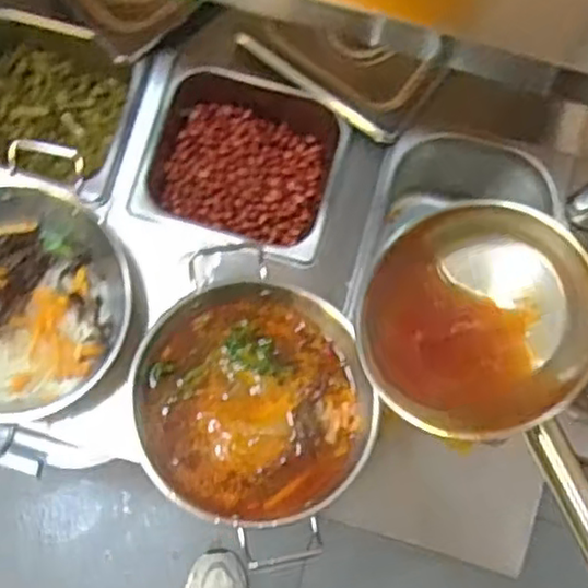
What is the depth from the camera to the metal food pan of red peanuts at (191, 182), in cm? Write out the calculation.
Edge pixels: (156, 132), (328, 186)
Actual size across the view ≈ 16.3 cm
Size in pixels = √((328 − 156)² + (186 − 132)²) = 180 px
Focal length ≈ 770 px
Distance = focal length × actual size ÷ size in pixels = 770 × 16.3 ÷ 180 = 69.7 cm
